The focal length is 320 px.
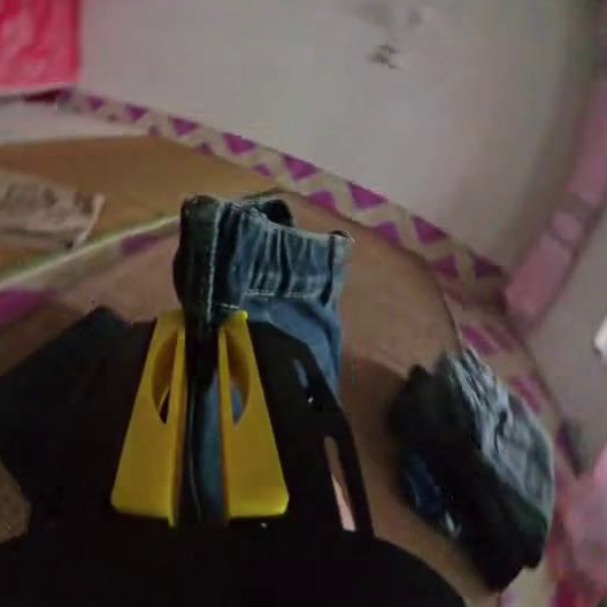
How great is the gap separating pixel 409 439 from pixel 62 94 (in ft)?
10.53

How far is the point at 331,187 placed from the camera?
6.547 ft

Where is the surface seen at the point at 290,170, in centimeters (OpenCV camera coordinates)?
(-5.5, -83.6, 200.4)

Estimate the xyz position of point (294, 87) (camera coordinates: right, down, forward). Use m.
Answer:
(0.018, -1.308, 1.789)

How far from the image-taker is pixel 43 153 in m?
1.04

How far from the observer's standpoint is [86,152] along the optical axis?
4.033 feet

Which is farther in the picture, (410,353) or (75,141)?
(75,141)

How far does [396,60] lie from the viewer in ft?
5.31

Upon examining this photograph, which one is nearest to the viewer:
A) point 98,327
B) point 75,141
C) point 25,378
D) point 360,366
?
point 25,378

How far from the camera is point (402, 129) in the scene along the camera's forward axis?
178.5cm

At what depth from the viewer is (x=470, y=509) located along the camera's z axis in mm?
478

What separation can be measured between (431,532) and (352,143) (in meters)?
1.94

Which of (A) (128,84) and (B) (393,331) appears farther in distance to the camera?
(A) (128,84)

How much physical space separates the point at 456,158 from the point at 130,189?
177.1 cm

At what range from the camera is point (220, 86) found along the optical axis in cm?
184.5

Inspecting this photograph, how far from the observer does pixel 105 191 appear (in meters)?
0.94

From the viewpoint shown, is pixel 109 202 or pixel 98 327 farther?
pixel 109 202

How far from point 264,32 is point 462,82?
1.21 m

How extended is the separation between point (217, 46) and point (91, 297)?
2044 mm

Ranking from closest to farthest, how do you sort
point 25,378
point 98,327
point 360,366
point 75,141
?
point 25,378 < point 98,327 < point 360,366 < point 75,141

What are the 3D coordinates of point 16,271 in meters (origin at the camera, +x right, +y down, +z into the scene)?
(-0.560, -0.070, 0.479)

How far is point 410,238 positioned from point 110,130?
206.6 centimetres

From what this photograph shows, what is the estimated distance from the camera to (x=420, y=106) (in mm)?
1708
